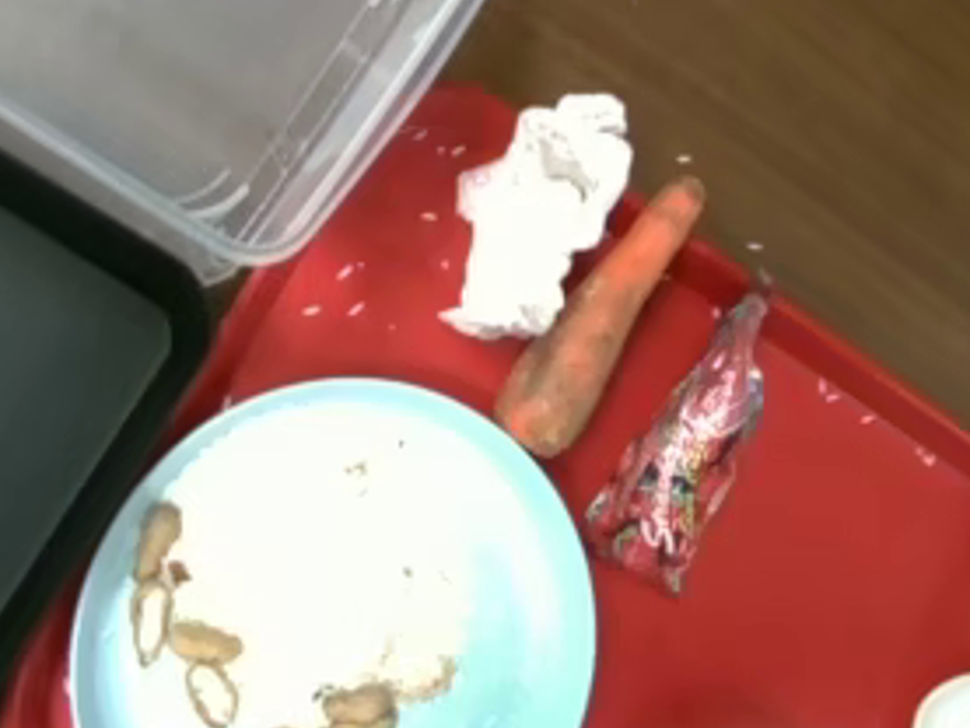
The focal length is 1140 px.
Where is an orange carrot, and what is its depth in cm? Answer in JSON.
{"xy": [562, 376], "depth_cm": 42.3}
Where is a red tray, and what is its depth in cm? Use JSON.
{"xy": [887, 575], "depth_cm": 50.4}
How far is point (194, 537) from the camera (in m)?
0.393
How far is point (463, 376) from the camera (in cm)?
44.3
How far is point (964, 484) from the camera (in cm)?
52.7
